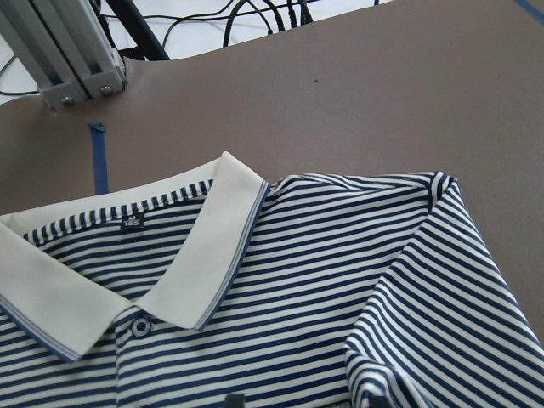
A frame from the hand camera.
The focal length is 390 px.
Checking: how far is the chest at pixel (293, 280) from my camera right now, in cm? 23.6
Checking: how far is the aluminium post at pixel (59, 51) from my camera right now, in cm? 30.0
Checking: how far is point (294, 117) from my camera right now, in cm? 31.4
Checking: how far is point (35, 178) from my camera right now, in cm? 30.5
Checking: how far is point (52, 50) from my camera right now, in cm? 29.7
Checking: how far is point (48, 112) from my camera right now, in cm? 33.9
